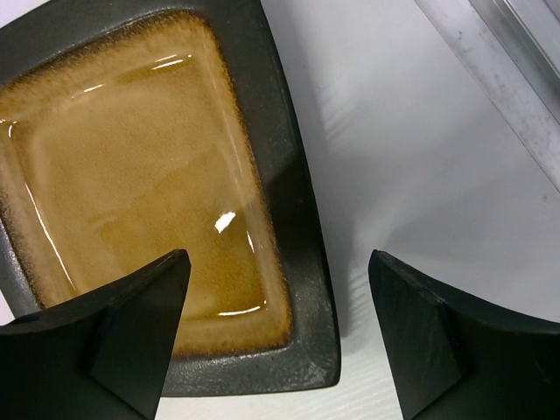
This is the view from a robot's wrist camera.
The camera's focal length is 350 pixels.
What distance separates the plate at (x=131, y=185) from the camera? (in cm)
17.9
Tell me if the point at (x=17, y=34) is beyond 28 cm from the camera. Yes or no?
no
Along the viewing direction, how far away is the point at (x=481, y=401)? (in cm)
6.6
dist the plate at (x=131, y=185) to the point at (x=290, y=160)? (in cm)
8.9
distance camera the point at (x=528, y=185)
(in cm)
13.6
